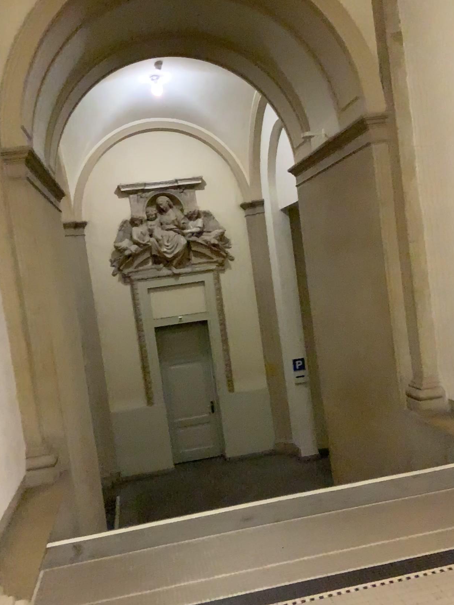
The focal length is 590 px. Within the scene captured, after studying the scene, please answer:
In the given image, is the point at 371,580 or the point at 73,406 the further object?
the point at 73,406

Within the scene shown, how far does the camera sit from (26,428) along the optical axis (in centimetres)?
450

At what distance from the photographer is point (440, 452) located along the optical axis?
187 inches

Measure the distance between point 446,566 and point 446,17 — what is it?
11.8 feet

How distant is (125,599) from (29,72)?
13.0 ft

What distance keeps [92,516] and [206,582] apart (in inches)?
89.8

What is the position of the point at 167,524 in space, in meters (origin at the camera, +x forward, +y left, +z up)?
(3.37, 0.34, -1.28)

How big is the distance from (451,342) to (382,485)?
178cm

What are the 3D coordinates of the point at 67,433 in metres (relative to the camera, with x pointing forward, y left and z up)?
(4.84, 1.31, -1.08)

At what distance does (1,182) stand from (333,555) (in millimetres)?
3468

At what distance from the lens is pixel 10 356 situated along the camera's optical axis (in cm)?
431

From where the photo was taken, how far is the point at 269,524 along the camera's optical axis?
128 inches

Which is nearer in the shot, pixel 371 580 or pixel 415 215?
pixel 371 580

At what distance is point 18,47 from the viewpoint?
4.60 m

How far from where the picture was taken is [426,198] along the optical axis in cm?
468

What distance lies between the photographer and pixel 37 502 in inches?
162

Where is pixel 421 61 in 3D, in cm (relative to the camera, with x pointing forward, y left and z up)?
(454, -150, 186)

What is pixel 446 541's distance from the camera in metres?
2.79

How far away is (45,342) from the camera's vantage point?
4.77 metres

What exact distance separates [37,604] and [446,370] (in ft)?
12.0
